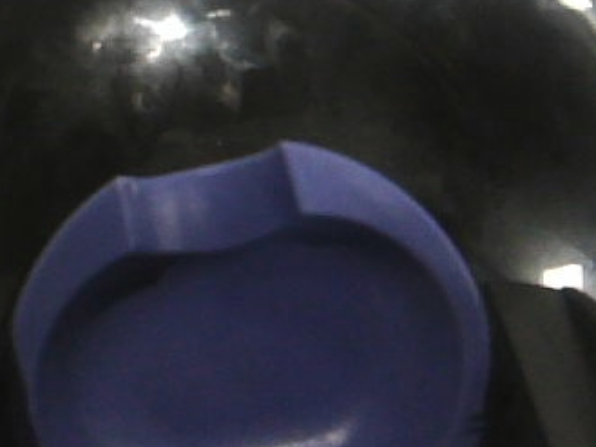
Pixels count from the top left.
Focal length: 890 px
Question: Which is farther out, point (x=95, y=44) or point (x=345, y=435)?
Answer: Point (x=95, y=44).

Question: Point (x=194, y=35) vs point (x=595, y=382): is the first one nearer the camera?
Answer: Nope.

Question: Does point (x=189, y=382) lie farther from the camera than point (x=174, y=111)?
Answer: Nope.

